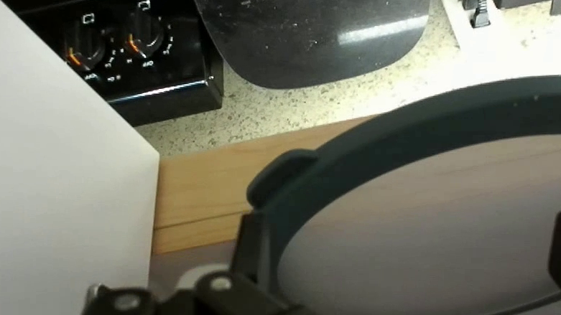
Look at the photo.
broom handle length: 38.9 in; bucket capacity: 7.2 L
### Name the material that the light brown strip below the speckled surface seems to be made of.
Wood

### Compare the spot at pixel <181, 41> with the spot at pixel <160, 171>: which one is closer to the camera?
The spot at pixel <160, 171>

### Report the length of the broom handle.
38.9 in

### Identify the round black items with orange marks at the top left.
They are control knobs.

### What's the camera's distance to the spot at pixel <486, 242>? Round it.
29 centimetres

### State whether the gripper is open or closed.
The gripper looks open.

